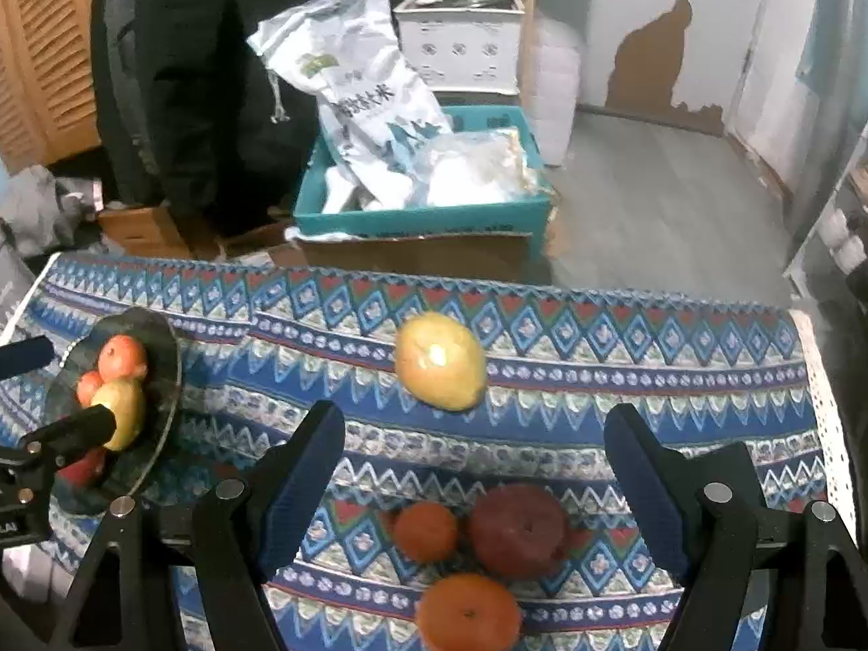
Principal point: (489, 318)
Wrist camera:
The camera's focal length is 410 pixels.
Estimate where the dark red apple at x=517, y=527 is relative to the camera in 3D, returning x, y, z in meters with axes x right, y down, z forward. (0.028, 0.142, 0.230)
